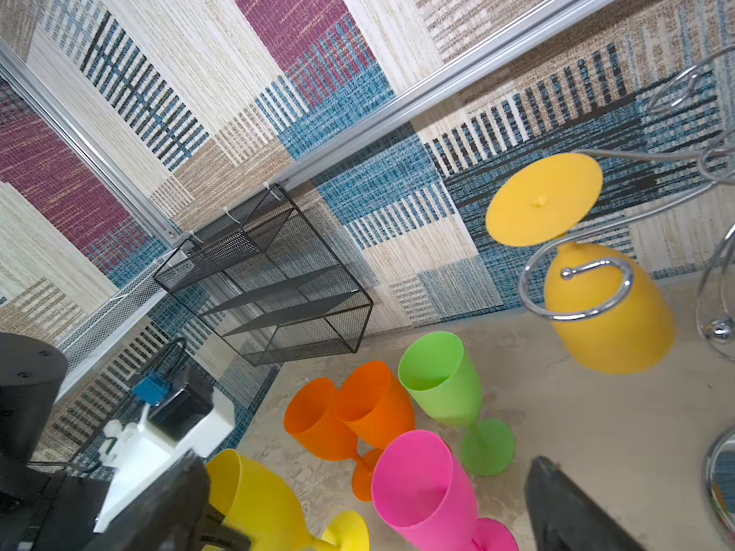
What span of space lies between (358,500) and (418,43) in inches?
23.68

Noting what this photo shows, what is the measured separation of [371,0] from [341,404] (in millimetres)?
473

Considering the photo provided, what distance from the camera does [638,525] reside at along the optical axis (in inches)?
13.88

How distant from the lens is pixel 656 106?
1.408ft

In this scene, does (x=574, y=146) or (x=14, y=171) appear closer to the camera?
(x=574, y=146)

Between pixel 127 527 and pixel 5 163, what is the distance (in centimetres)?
89.9

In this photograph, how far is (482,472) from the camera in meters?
0.471

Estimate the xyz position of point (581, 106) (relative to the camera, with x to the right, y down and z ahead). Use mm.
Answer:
(267, -197, 457)

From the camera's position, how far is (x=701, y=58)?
0.393m

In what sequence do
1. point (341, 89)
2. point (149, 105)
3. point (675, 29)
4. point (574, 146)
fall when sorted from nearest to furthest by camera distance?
1. point (675, 29)
2. point (574, 146)
3. point (341, 89)
4. point (149, 105)

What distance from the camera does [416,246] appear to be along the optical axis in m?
0.671

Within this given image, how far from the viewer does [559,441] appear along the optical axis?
44.7 cm

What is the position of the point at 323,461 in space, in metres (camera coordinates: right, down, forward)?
(-0.079, 0.307, 0.644)

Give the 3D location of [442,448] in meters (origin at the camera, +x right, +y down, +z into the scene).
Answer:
(0.071, 0.152, 0.345)

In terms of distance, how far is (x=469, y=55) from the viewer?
406 millimetres

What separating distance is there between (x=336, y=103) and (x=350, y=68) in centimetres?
5.4

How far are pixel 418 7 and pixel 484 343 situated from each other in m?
0.476

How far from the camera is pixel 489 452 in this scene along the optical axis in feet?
1.587

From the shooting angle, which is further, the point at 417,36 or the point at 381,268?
the point at 381,268

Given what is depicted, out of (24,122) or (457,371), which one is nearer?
(457,371)

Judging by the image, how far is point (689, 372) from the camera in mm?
420

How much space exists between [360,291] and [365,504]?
0.348 meters

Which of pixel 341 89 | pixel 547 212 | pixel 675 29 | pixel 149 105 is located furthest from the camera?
pixel 149 105
